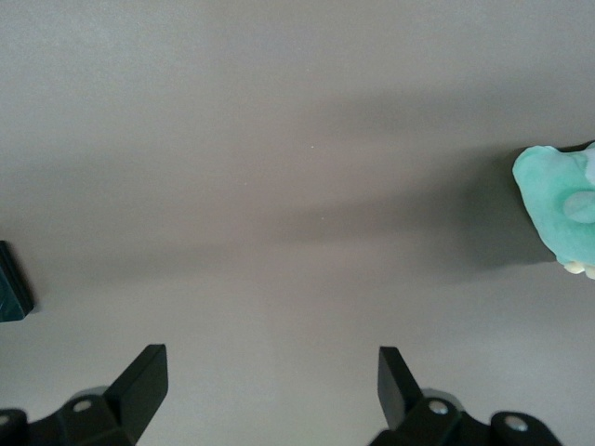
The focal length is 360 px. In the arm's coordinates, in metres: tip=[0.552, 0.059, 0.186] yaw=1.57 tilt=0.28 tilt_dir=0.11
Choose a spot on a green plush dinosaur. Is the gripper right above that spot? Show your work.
Green plush dinosaur: at (554, 180)
Where the gripper would land: (279, 210)
Gap right in the picture ≈ 0.218 m
Gap up in the picture ≈ 0.039 m
Picture right, in the arm's axes = (cos(yaw), sin(yaw)) = (cos(1.57), sin(1.57)) = (0.001, 1.000)
Picture up, in the arm's axes = (-sin(yaw), cos(yaw)) = (-1.000, 0.001)
Move = gap right * picture right + gap up * picture up = 0.218 * (0.001, 1.000) + 0.039 * (-1.000, 0.001) = (-0.039, 0.218) m
Target = tip + move = (0.552, 0.059) + (-0.039, 0.218) = (0.513, 0.277) m
Distance to move = sqrt((-0.039)^2 + 0.218^2) = 0.221 m
Lined up (within 0.02 m)? 0.221 >= 0.02, so no
